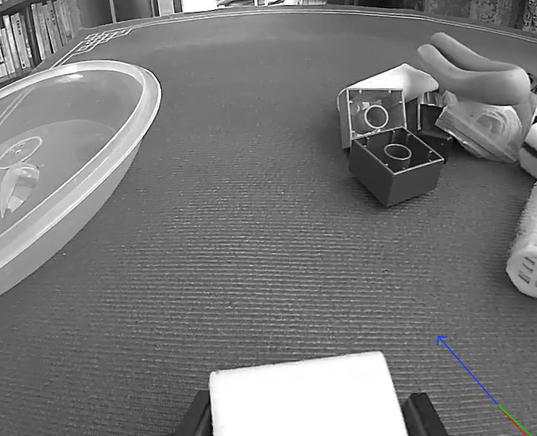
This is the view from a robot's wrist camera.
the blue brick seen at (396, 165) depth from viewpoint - 171mm
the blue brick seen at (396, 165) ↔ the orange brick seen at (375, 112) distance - 41mm
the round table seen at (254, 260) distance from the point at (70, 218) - 77mm
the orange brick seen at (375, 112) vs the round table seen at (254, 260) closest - The round table
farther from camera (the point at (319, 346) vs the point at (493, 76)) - The point at (493, 76)
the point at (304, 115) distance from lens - 243mm
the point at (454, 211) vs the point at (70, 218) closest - The point at (70, 218)
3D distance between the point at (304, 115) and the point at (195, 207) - 100mm
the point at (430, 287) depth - 142mm
